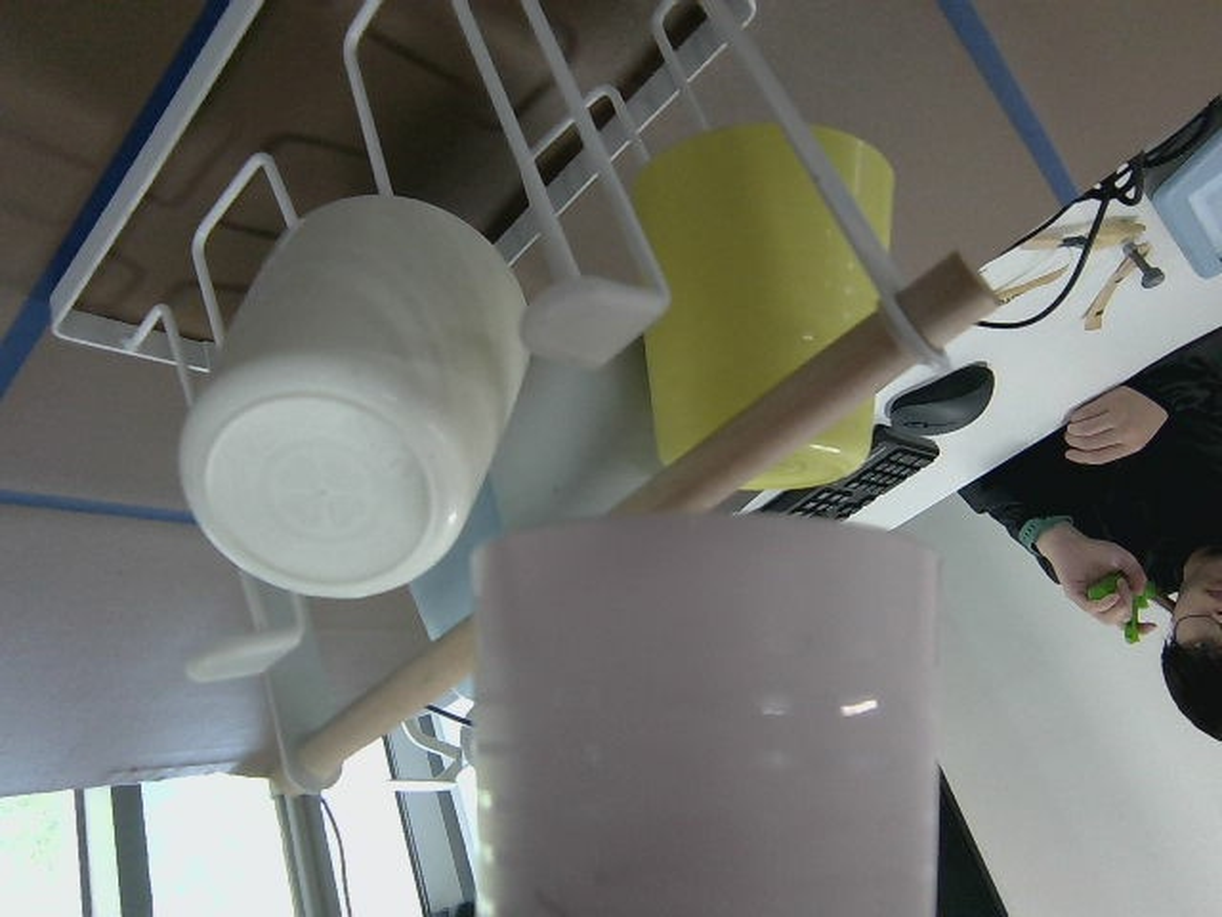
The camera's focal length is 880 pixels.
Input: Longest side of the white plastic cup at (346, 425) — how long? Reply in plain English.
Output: It's 97mm long.
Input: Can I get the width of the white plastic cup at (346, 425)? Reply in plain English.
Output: It measures about 58mm.
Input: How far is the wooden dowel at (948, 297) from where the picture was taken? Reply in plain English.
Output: Maybe 162mm.
